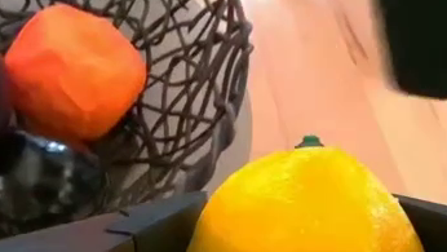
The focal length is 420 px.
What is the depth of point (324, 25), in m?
0.431
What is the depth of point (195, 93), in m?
0.244
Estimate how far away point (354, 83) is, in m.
0.396
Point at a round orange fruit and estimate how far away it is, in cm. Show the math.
Location: (74, 73)
Edge pixels: (27, 120), (114, 26)
Span in the image = √((114 - 27)² + (120 - 26)²) = 128 px
True span ≈ 7.1 cm
Depth = focal length · true span / span in the image = 420 · 7.1 / 128 = 23.3 cm
